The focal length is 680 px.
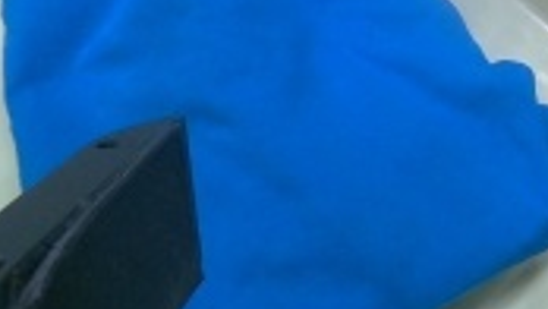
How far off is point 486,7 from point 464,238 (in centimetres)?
9.8

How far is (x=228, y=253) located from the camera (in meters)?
0.18

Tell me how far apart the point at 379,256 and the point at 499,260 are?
0.03 m

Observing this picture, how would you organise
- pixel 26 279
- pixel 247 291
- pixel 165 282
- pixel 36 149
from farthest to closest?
pixel 36 149 > pixel 247 291 > pixel 165 282 > pixel 26 279

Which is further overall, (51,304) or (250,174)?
(250,174)

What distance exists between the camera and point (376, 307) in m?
0.17

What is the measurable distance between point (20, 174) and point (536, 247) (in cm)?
14.8

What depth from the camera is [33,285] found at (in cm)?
6.7

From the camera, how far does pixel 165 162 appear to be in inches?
3.53

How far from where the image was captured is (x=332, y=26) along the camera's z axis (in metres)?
0.22

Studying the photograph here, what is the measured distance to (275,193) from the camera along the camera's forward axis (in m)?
0.19

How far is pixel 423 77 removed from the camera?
0.20 m

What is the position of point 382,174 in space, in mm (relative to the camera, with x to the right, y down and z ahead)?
(30, 6, 187)

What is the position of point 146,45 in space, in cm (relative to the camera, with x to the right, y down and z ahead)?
(-3.7, -3.3, 21.7)

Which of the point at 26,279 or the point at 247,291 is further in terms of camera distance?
the point at 247,291

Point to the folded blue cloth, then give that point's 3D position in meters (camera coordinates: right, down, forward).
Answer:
(266,67), at (-0.002, -0.025, 0.201)

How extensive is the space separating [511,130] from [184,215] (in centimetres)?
12.2

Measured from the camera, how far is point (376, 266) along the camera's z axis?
0.574 ft
